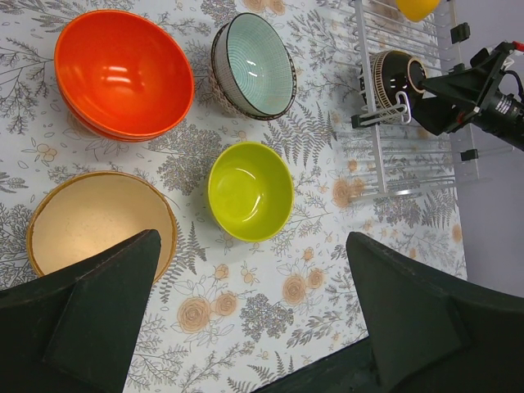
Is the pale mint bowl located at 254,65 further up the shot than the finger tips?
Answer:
Yes.
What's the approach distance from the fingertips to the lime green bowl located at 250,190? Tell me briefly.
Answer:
It's 18.9 cm.
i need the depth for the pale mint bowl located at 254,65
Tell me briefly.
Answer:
Somewhere near 38.3 cm.
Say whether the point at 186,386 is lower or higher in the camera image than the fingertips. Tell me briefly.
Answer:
The point at 186,386 is lower in the camera image.
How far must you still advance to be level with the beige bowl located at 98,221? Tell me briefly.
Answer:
9.9 cm.
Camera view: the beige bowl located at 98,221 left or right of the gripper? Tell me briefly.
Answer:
Left.
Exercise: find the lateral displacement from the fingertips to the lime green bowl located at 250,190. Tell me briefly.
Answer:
Estimate: 0.7 cm left.
